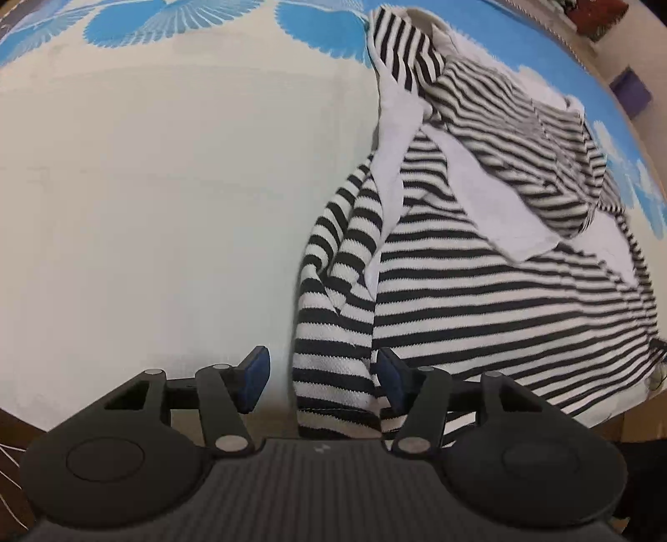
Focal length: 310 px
**Question:** If I'm looking through this camera, how far away is the surface at <214, 359>?
**Answer:** About 17.7 centimetres

**Question:** distance camera the surface at <250, 208>
**Answer:** About 20.8 centimetres

**Question:** camera to the surface at <399, 295> distance pls
**Answer:** About 21.1 centimetres

**Question:** Is the camera closer to the surface at <230, 50> than to the surface at <131, 156>? (yes/no)
**Answer:** No

**Question:** How far is the surface at <392, 311> from me, looking through this camera?
**Answer:** About 20.6 centimetres

**Question:** The surface at <565, 216> is how far from the camera?
**Answer:** About 26.3 centimetres

